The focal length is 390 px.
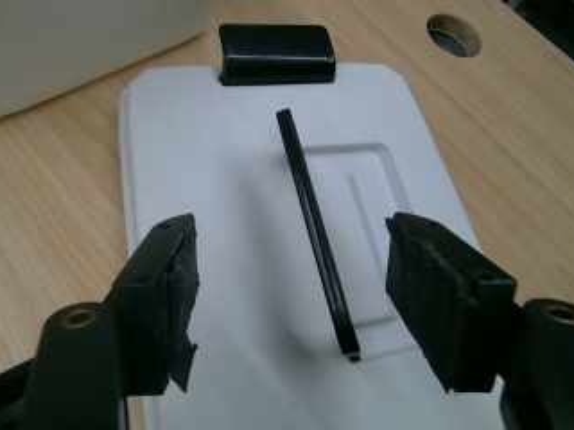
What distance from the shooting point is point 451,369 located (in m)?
0.078

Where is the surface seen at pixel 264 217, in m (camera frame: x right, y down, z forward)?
(-0.011, 0.001, 0.192)

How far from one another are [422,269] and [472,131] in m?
0.239

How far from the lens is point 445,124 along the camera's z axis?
287 millimetres

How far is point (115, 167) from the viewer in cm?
21.0

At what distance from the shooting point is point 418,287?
89mm

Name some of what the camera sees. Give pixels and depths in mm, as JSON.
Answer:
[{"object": "handle", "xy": [320, 233], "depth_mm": 183}, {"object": "bin", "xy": [42, 45], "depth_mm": 183}, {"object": "latch", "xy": [275, 54], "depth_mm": 221}]

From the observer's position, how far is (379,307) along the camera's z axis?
0.621 ft

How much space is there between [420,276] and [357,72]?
7.61 inches

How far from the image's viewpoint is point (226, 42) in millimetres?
215

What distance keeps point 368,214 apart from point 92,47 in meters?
0.175

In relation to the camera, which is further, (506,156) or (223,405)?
(506,156)

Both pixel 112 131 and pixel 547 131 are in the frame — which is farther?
pixel 547 131

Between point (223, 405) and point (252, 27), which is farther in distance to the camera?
point (252, 27)

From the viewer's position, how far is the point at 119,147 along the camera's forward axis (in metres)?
0.216

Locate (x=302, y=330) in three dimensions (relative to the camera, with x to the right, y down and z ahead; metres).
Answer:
(0.006, 0.051, 0.172)

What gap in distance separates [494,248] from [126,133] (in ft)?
0.750

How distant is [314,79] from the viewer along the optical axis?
0.234 m
